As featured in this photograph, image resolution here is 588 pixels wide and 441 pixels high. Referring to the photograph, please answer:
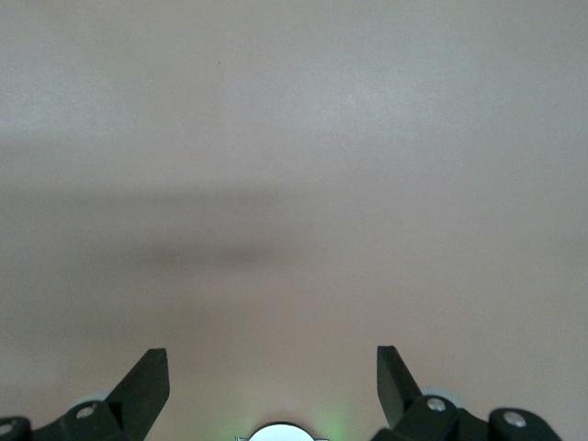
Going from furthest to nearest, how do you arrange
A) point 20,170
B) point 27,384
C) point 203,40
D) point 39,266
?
point 27,384
point 39,266
point 20,170
point 203,40

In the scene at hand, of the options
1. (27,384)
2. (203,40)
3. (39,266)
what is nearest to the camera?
(203,40)

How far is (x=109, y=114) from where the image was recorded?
572 mm

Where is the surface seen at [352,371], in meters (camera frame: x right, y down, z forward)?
(0.108, 0.288, 0.680)

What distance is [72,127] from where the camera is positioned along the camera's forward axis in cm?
57.7

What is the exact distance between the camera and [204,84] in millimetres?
559

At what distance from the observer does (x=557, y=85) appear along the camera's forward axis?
55.0cm

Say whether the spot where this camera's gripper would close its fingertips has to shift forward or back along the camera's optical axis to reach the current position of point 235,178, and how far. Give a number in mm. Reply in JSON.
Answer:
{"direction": "forward", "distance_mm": 430}

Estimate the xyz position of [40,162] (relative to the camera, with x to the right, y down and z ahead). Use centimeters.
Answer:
(-42.9, -10.1, 59.2)

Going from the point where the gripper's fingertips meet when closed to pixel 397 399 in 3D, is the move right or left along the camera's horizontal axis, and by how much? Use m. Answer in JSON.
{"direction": "right", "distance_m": 0.044}

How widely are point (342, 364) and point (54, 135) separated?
646 mm

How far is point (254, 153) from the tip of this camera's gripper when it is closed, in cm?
45.8

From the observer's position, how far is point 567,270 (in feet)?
2.050

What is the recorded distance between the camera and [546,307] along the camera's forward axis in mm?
642

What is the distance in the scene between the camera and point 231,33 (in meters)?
0.540

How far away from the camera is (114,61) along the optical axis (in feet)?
1.810

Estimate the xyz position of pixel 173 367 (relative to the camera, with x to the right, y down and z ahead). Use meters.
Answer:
(-0.238, 0.283, 0.684)

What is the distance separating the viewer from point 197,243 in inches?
24.55

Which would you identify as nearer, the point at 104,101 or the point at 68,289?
the point at 104,101

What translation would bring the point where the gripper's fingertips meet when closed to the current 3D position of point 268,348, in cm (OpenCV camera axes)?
(-4.1, 18.0, 50.8)

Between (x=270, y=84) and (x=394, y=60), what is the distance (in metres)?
0.195

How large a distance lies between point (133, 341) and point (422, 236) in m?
0.567

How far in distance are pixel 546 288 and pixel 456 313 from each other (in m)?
0.165

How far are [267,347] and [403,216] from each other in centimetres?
34.9

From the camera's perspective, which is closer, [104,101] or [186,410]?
[104,101]

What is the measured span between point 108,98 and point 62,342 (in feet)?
1.522
